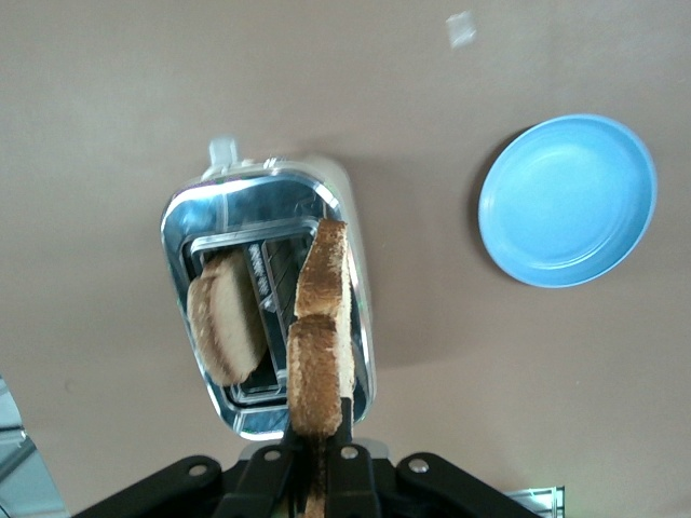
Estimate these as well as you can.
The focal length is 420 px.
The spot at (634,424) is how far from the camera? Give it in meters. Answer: ~0.591 m
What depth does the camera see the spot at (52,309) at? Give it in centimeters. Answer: ~55.4 cm
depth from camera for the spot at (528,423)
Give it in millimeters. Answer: ~595 mm
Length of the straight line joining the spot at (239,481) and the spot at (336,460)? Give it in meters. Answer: ~0.026 m
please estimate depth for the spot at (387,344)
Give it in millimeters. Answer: ~561 mm
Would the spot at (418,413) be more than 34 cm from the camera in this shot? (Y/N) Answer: Y
